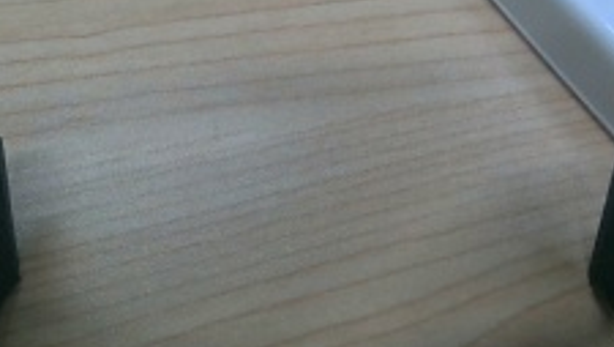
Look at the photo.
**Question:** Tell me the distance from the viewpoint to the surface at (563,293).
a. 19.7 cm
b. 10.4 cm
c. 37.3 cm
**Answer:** b.

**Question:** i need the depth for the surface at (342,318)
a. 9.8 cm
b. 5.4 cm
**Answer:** a.

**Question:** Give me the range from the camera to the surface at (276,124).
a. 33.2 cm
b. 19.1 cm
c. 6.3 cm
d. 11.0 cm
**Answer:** d.

